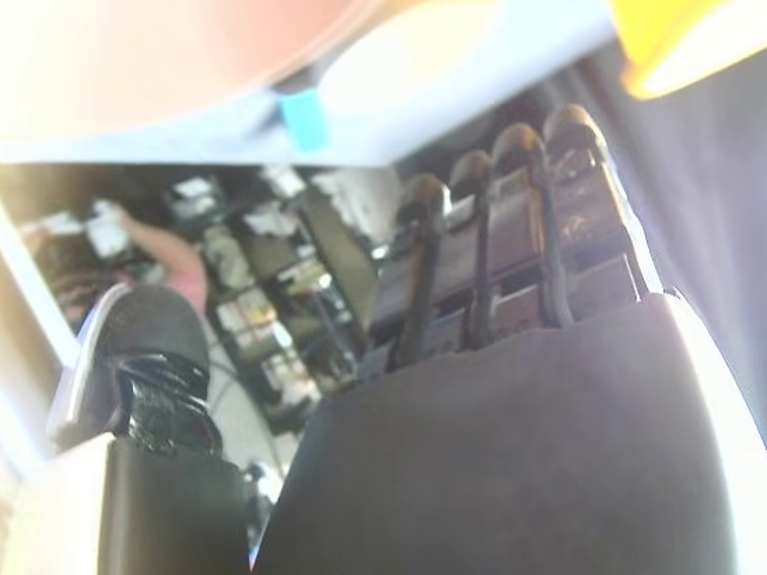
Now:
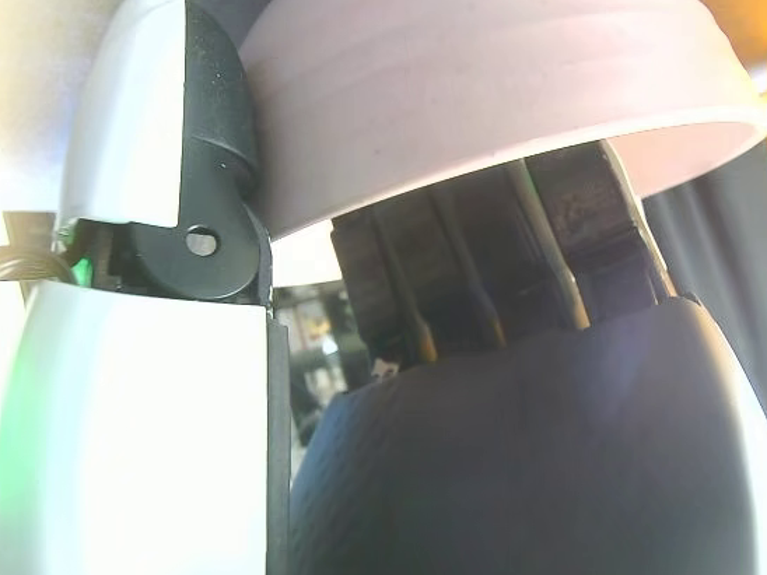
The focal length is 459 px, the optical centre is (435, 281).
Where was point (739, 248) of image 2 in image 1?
[637, 138]
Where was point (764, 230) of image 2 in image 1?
[657, 114]
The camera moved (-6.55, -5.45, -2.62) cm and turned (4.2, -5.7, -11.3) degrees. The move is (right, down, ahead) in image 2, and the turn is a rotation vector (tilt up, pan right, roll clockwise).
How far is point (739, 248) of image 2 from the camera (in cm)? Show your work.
In image 1: (637, 138)
Lens distortion: small
With the camera's turn undone = (637, 138) rotated by (-4.2, 5.7, 11.3) degrees = (712, 215)
Parallax in y = 215 - 248 = -33 px
Pixels from centre = 215 - 281 = -66 px
Depth = (focal length * move down - pixels from centre * move ahead) / parallax = (459 * (-5.45) - (-66) * (-2.62)) / (-33) = (-2501.55 - 172.92) / (-33) = -2674.47 / (-33) = 81.0 cm
